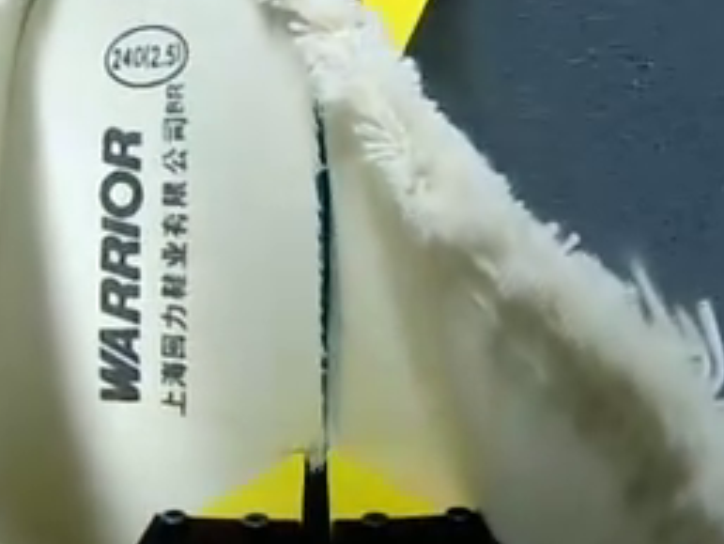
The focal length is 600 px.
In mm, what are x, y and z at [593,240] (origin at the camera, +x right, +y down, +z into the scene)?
(49, -6, 120)

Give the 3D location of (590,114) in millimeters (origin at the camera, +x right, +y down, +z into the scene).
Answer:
(50, -34, 120)

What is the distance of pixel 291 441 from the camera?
10.3 cm

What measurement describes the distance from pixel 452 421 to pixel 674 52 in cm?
10.2

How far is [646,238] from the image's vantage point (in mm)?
119

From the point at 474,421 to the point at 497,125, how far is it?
69 mm

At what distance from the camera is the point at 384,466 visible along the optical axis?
97 mm

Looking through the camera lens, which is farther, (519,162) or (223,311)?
(519,162)

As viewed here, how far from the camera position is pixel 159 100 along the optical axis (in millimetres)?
99

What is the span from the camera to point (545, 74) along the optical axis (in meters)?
0.121

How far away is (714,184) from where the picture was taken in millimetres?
118

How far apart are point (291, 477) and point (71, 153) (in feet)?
0.230

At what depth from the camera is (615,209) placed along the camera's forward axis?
11.9cm

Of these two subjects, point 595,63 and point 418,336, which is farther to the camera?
point 595,63

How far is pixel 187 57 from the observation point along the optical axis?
0.098m

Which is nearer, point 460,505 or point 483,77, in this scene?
point 460,505

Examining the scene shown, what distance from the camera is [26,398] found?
0.317 feet

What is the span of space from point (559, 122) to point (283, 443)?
86 mm

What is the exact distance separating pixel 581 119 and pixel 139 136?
0.091m

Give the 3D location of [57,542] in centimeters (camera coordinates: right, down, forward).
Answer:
(-5.6, 5.2, 9.3)

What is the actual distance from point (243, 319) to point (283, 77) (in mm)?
42
